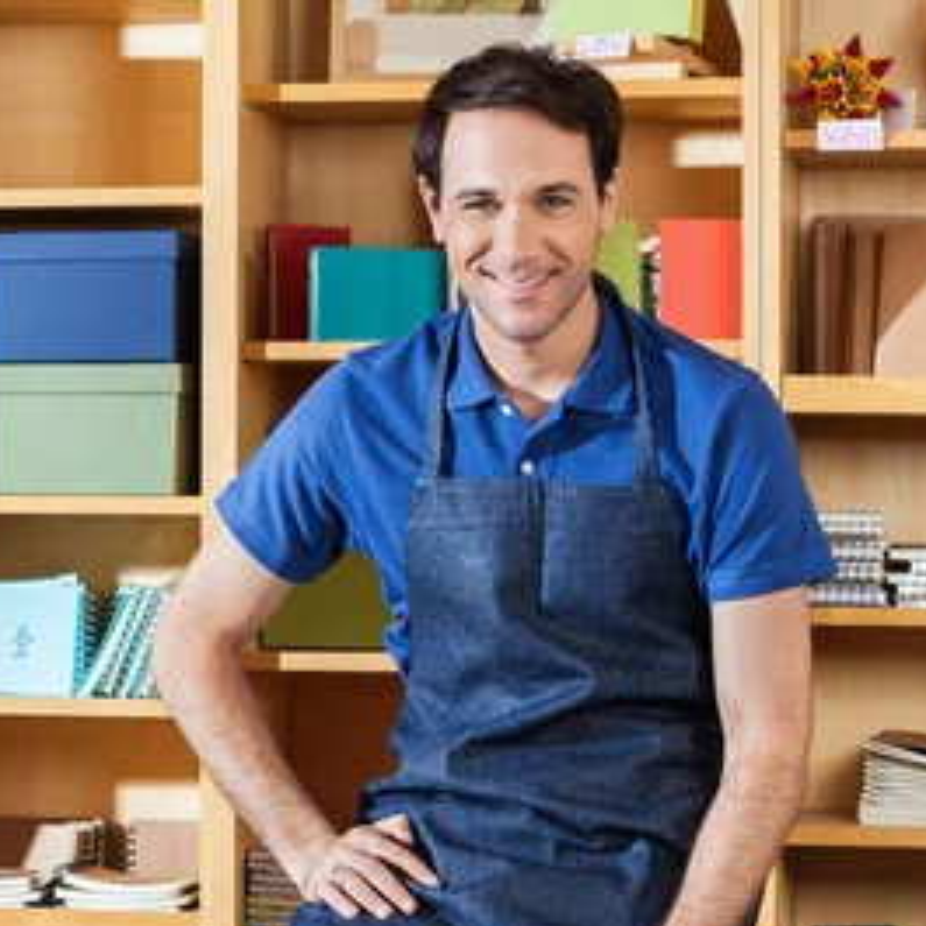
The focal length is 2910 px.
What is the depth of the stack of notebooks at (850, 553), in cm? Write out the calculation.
Edges: (850, 510), (850, 608)
True size ≈ 14.3 cm
Apparent size = 608 - 510 = 98 px
Depth = focal length · true size / apparent size = 2910 · 14.3 / 98 = 424.6 cm
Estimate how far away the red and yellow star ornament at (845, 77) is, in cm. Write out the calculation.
Edges: (790, 100), (902, 100)
True size ≈ 16.3 cm
Apparent size = 902 - 790 = 112 px
Depth = focal length · true size / apparent size = 2910 · 16.3 / 112 = 423.5 cm
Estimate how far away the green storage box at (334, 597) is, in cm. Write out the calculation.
Edges: (267, 624), (389, 623)
True size ≈ 18.4 cm
Apparent size = √((389 - 267)² + (624 - 623)²) = 122 px
Depth = focal length · true size / apparent size = 2910 · 18.4 / 122 = 438.9 cm
